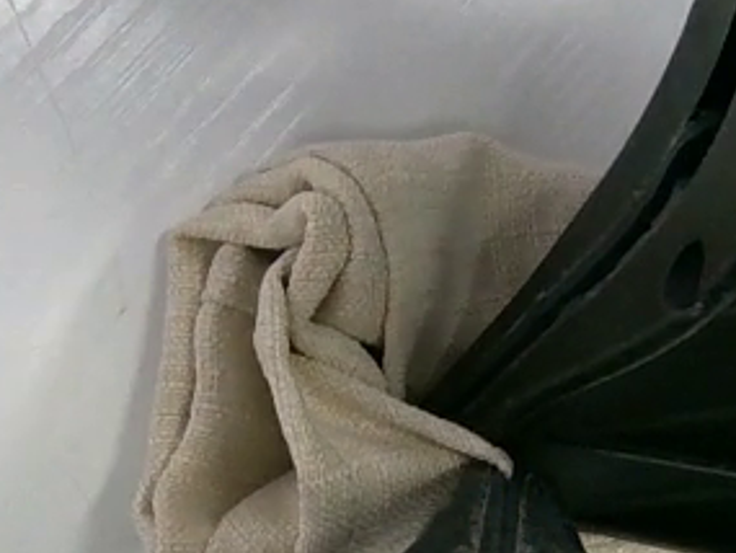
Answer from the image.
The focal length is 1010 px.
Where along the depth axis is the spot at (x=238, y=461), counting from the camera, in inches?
6.1in

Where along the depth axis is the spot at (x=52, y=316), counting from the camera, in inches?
6.3in

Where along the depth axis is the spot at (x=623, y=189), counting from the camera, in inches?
5.1in

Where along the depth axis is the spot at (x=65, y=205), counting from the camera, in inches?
6.3in

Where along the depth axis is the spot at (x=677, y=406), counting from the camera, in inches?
5.1in

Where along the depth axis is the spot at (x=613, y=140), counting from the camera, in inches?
7.6in

